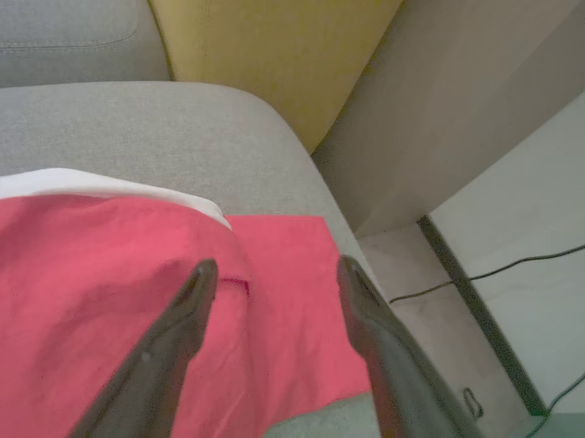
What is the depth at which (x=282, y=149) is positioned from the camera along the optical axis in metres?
0.34

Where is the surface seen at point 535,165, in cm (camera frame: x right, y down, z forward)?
(47.2, -10.3, 61.0)

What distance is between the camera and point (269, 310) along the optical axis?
197 millimetres

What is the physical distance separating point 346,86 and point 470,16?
191 millimetres

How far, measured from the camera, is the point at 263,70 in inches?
17.16

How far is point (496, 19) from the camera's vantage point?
37.7 centimetres

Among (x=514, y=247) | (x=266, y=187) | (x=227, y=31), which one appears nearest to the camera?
(x=266, y=187)

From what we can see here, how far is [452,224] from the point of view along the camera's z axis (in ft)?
2.61

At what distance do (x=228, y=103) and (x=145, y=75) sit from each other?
0.521 ft

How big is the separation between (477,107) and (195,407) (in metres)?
0.47

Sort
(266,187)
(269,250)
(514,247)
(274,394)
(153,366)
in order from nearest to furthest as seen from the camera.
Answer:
1. (153,366)
2. (274,394)
3. (269,250)
4. (266,187)
5. (514,247)

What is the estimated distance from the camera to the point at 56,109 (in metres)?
0.27

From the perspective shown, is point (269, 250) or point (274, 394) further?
point (269, 250)

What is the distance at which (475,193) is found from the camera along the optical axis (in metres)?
0.73

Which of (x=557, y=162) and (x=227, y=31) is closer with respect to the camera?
(x=227, y=31)

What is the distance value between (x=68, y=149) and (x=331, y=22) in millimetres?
355

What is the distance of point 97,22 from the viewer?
1.291ft

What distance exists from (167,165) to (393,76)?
414 mm

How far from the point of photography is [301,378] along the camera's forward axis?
0.18 metres

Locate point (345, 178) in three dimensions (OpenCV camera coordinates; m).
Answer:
(0.117, -0.089, 0.685)

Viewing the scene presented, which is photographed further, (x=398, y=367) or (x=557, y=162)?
(x=557, y=162)

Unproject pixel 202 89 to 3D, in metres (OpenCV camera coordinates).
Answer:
(-0.108, -0.153, 0.361)

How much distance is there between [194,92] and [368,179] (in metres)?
0.39
